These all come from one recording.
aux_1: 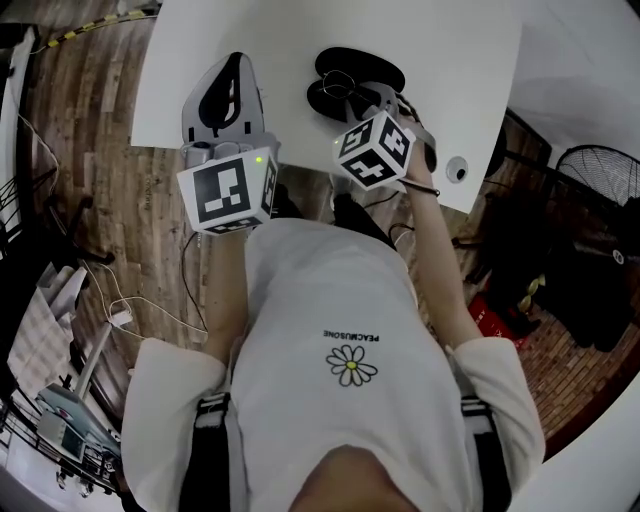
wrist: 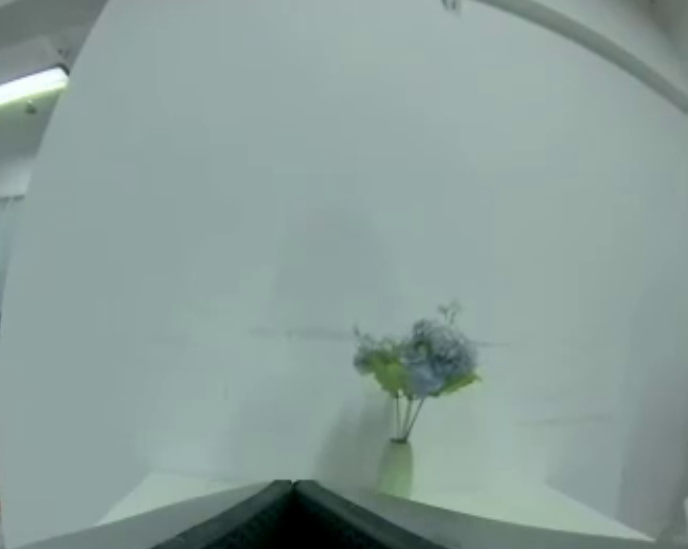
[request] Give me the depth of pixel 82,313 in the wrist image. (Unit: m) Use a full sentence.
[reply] Pixel 82,313 in the wrist image has a depth from the camera of 0.461 m.
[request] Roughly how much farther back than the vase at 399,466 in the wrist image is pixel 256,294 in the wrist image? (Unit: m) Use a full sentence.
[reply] The front-to-back separation from the vase at 399,466 in the wrist image back to pixel 256,294 in the wrist image is 0.123 m.
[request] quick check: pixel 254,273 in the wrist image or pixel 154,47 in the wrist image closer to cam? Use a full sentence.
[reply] Of pixel 254,273 in the wrist image and pixel 154,47 in the wrist image, the camera is closer to pixel 254,273 in the wrist image.
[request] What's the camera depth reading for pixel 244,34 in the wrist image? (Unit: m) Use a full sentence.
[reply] Pixel 244,34 in the wrist image is at a depth of 0.682 m.
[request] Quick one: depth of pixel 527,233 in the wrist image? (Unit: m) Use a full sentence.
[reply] Pixel 527,233 in the wrist image is at a depth of 0.673 m.
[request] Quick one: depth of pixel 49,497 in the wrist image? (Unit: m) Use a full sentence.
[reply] In camera coordinates, pixel 49,497 in the wrist image has a depth of 0.348 m.
